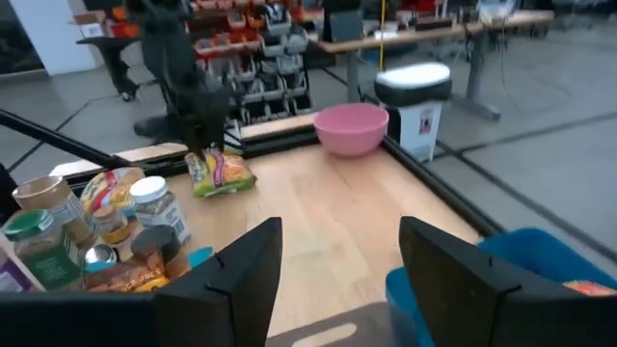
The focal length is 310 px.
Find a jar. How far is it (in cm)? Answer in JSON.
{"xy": [157, 206], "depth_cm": 40.7}
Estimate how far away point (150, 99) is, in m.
2.589
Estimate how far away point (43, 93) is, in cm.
427.4
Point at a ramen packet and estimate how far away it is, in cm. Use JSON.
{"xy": [222, 174], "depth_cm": 55.2}
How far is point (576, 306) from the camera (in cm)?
4.3
